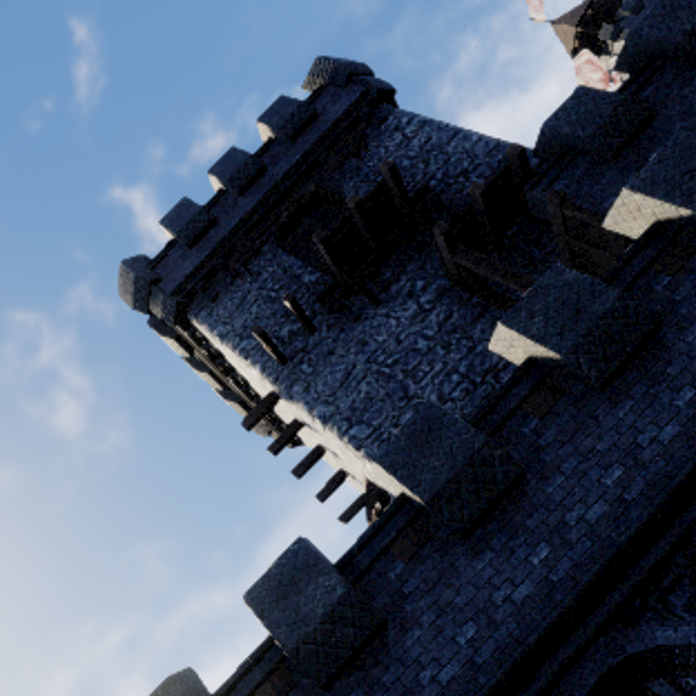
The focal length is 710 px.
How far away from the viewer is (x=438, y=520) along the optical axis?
1120cm

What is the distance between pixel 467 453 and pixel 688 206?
5076 millimetres

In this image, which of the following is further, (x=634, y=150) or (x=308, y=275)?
(x=308, y=275)

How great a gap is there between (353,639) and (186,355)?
17.7 m

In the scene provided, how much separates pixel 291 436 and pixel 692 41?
1398cm

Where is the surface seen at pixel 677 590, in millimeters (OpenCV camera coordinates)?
(4179, 3185, 10188)

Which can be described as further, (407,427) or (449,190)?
(449,190)

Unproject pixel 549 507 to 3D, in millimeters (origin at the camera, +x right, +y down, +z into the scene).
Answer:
(2765, 2284, 10790)

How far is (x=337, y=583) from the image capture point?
417 inches

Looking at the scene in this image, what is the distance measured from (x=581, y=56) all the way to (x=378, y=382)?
94.8 feet

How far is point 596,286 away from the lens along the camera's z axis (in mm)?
11870

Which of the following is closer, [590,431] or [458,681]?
[458,681]

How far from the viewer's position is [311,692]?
10.4 meters

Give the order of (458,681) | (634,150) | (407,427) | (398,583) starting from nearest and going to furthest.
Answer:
(458,681)
(398,583)
(407,427)
(634,150)

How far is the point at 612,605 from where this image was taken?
32.5ft

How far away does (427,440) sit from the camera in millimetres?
11396

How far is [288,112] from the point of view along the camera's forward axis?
82.4ft

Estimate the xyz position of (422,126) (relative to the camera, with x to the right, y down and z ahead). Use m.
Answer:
(2.15, -6.99, 23.75)

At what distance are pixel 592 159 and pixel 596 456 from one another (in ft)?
29.4

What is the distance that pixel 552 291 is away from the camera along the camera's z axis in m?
12.1

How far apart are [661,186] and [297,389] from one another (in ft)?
34.0

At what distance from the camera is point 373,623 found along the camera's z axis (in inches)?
408

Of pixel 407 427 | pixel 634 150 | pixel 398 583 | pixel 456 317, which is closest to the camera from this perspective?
pixel 398 583
